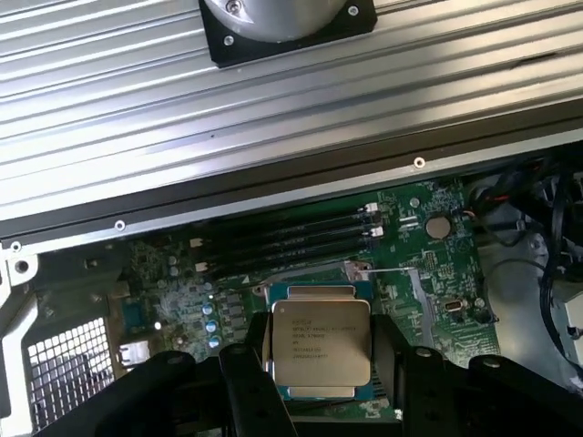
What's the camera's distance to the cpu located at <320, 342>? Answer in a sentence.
The cpu located at <320, 342> appears at a camera distance of 0.134 m.
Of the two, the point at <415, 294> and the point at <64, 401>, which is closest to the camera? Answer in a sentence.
Looking at the point at <415, 294> and the point at <64, 401>, what sits nearer the lens is the point at <64, 401>.
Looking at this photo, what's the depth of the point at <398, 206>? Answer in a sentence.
Relative to the camera, the point at <398, 206> sits at a depth of 0.306 m.
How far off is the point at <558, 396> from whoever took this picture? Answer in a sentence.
The z-distance from the camera to the point at <558, 396> is 0.081 m.
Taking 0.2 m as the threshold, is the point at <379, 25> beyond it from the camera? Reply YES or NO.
YES
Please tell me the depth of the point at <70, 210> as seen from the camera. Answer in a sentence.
The point at <70, 210> sits 0.161 m from the camera.
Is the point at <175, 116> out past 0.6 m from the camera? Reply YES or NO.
NO
